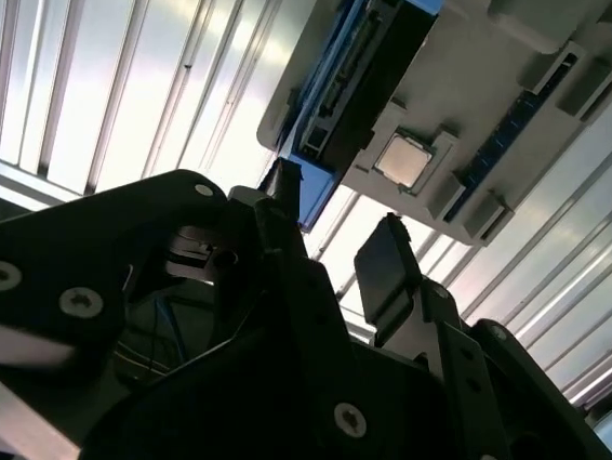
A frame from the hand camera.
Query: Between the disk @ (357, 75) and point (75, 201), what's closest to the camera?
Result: point (75, 201)
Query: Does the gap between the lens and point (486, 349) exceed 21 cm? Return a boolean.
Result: false
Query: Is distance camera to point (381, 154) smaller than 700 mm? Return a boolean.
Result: true
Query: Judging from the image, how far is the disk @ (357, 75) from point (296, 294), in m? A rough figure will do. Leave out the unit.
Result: 0.11
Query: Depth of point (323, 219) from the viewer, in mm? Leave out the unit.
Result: 369
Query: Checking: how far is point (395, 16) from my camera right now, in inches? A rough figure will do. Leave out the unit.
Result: 6
